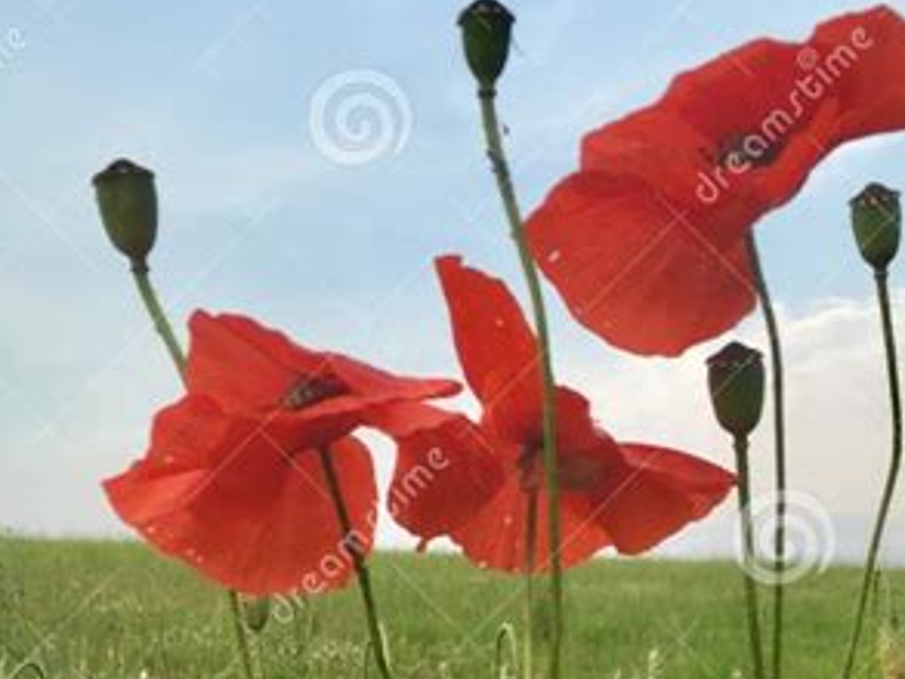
How wide does the hand have to open to take the poppy seed pod at <128, 208>? In mm, please. A rough figure will do.
The width across the poppy seed pod at <128, 208> works out to 9 millimeters.
How far from the camera would you say the red poppy flower at <718, 174> is? In mm, please. A rough figure will do.
By my estimate, the red poppy flower at <718, 174> is 540 millimeters from the camera.
Actual length of the poppy seed pod at <128, 208>, please. In mm, please. A rough figure will do.
Tip to tip, the poppy seed pod at <128, 208> measures about 18 millimeters.
how far the poppy petal at <637, 266> from the poppy seed pod at <128, 208>
In mm, please. A rough figure will do.
A straight line from the poppy petal at <637, 266> to the poppy seed pod at <128, 208> would be 93 millimeters long.
